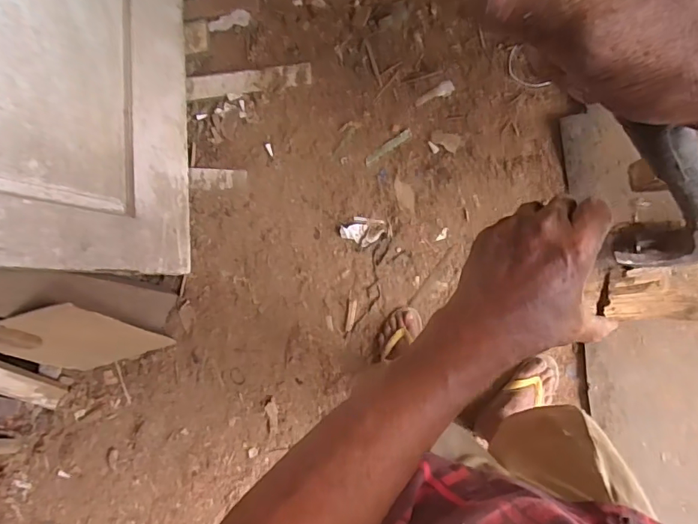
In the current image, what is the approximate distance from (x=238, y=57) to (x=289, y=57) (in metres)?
0.148

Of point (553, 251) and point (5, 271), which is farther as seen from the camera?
point (5, 271)

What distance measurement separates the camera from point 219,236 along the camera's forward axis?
1302mm

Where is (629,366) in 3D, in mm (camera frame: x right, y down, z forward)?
(638, 236, 1077)

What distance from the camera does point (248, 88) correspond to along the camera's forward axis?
1283mm

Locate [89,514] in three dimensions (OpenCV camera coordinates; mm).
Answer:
(-732, 711, 1336)

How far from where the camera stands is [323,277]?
1.253 metres

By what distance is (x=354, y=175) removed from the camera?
4.056ft

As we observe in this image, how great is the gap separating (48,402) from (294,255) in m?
0.818

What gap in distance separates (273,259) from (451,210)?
485 mm

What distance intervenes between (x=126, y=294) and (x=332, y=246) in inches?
21.46

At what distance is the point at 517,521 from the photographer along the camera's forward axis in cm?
40.7

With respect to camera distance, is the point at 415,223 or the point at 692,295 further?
the point at 415,223

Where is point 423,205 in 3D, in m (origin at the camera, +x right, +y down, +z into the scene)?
(0.188, -0.143, 1.197)

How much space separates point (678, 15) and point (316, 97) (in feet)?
3.867

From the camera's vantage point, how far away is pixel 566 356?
1.127 metres

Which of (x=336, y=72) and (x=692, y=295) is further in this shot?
(x=336, y=72)

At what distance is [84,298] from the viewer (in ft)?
3.747

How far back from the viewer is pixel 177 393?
131.2 centimetres

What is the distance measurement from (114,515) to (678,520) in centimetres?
142.5

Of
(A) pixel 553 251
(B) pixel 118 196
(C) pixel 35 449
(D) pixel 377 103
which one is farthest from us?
(C) pixel 35 449

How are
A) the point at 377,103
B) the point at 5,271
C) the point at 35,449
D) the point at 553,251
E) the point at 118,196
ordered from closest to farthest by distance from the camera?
the point at 553,251, the point at 5,271, the point at 118,196, the point at 377,103, the point at 35,449

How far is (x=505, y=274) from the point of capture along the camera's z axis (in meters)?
0.323
